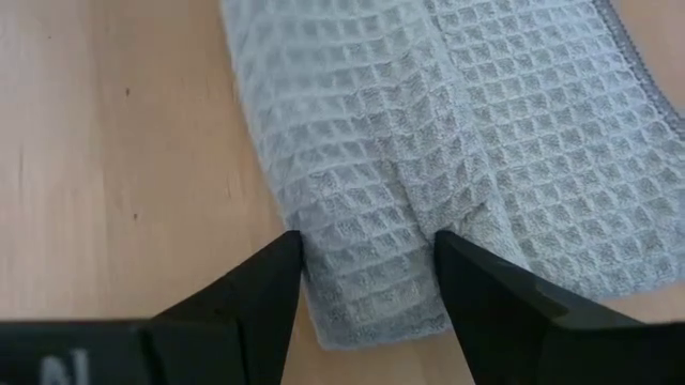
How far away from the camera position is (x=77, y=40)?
0.127m

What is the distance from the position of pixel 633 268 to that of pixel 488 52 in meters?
0.084

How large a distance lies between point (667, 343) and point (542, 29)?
4.77 inches

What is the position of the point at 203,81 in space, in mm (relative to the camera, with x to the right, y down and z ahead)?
(-49, -40, 125)

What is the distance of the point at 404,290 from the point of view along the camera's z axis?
4.03 inches

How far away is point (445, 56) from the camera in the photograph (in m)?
0.118

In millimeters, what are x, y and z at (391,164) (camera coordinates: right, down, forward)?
(16, -9, 111)

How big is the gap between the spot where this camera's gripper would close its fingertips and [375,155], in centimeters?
3.0

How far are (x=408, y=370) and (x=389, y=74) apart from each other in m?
0.094

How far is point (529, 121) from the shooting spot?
0.116 metres

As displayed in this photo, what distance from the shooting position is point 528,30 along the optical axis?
12.5 centimetres

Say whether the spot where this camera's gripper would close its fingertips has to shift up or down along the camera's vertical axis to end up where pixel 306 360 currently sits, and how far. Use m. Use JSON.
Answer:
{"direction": "down", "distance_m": 0.033}

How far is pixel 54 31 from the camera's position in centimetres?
12.7

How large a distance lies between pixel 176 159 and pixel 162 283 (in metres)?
0.041

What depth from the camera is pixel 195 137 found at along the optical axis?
0.396 ft

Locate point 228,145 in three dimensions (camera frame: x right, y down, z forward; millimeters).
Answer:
(-39, -16, 120)

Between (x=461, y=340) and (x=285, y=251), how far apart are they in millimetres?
54

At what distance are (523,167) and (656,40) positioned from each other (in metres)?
0.078

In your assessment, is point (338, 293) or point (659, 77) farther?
point (659, 77)

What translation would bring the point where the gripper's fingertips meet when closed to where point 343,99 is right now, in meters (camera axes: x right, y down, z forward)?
(-0.010, -0.049, 0.004)

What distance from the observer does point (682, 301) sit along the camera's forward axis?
110 mm

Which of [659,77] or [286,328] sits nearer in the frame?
[286,328]

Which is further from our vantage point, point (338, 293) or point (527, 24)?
point (527, 24)

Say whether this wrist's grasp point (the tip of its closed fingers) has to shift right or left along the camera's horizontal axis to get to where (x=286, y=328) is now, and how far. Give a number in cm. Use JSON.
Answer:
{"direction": "left", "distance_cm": 2.4}

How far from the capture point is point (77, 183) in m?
0.117
